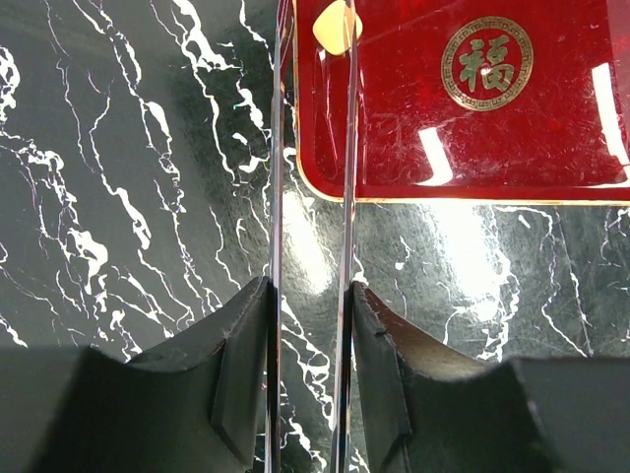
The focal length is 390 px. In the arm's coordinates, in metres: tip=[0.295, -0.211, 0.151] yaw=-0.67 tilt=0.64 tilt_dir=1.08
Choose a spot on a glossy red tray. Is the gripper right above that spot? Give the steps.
Glossy red tray: at (495, 101)
Where the gripper would land: (338, 221)
Error right in the picture ≈ 0.100 m
Error up in the picture ≈ 0.084 m
Picture right, in the arm's axes = (cos(yaw), sin(yaw)) = (cos(-0.67), sin(-0.67)) = (0.784, -0.621)
Picture up, in the arm's axes = (-sin(yaw), cos(yaw)) = (0.621, 0.784)
Move = error right × picture right + error up × picture up = 0.100 × (0.784, -0.621) + 0.084 × (0.621, 0.784) = (0.131, 0.004) m
New position = tip + move = (0.295, -0.211) + (0.131, 0.004) = (0.426, -0.207) m
Distance to move = √(0.131² + 0.004²) = 0.131 m
Lined up (within 0.02 m)? 0.131 ≥ 0.02, so no
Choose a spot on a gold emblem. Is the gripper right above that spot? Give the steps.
Gold emblem: at (490, 49)
Where the gripper would land: (338, 221)
Error right in the picture ≈ 0.094 m
Error up in the picture ≈ 0.115 m
Picture right, in the arm's axes = (cos(yaw), sin(yaw)) = (cos(-0.67), sin(-0.67)) = (0.784, -0.621)
Picture up, in the arm's axes = (-sin(yaw), cos(yaw)) = (0.621, 0.784)
Move = error right × picture right + error up × picture up = 0.094 × (0.784, -0.621) + 0.115 × (0.621, 0.784) = (0.145, 0.032) m
New position = tip + move = (0.295, -0.211) + (0.145, 0.032) = (0.440, -0.179) m
Distance to move = √(0.145² + 0.032²) = 0.148 m
Lined up (within 0.02 m)? 0.148 ≥ 0.02, so no
